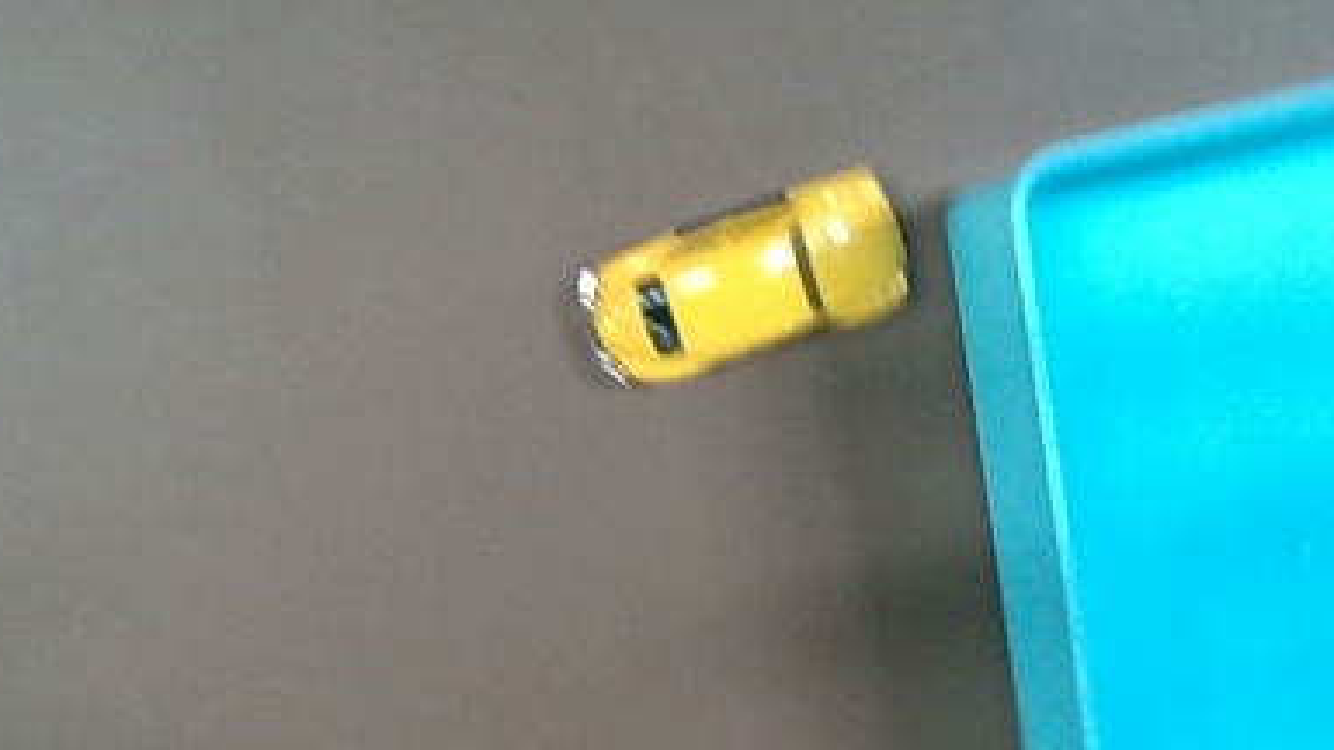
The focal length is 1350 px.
Point to the bin, then give the depth in centimeters.
=> (1047,595), 42cm
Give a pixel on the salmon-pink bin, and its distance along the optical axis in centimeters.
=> I don't see a salmon-pink bin.
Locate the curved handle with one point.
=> No curved handle in view, so I can't say.
Where in the image do you see the car, and how far from the camera (in centimeters)?
=> (738,279), 43cm
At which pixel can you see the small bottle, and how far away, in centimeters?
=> I don't see any small bottle in this image.
